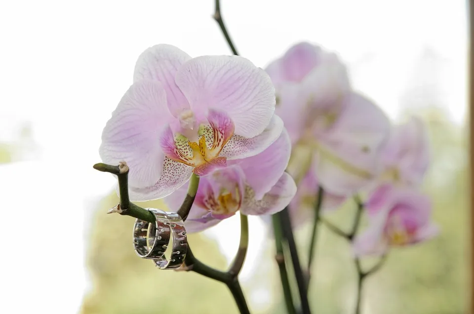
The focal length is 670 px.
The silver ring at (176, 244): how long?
2.1 cm.

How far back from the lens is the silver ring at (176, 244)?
25.8 cm.

